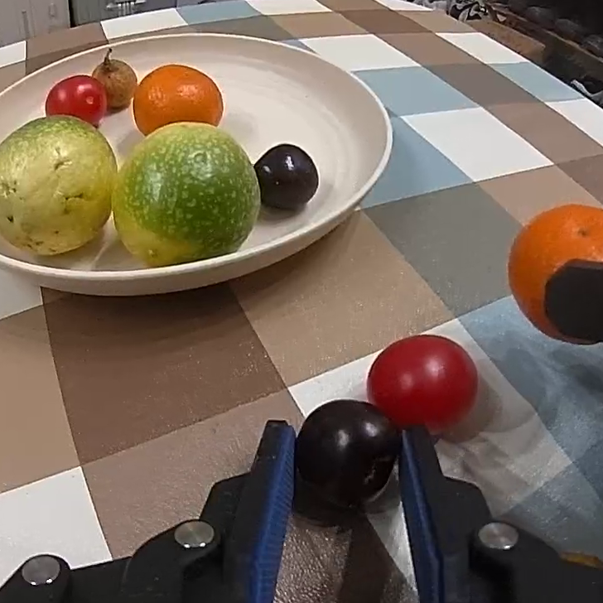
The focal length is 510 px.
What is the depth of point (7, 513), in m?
0.109
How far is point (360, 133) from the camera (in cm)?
22.3
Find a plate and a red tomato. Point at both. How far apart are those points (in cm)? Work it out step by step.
Plate: at (279, 91), depth ≈ 25.9 cm
Red tomato: at (422, 379), depth ≈ 12.5 cm
Gap in the image plane ≈ 14.6 cm
Depth gap = 25.9 - 12.5 = 13.4 cm
Distance = √(gap in the image plane² + depth gap²) = √(14.6² + 13.4²) = 19.8 cm
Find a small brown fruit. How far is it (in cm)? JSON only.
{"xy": [118, 76], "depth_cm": 22.3}
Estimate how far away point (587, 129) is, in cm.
31.1
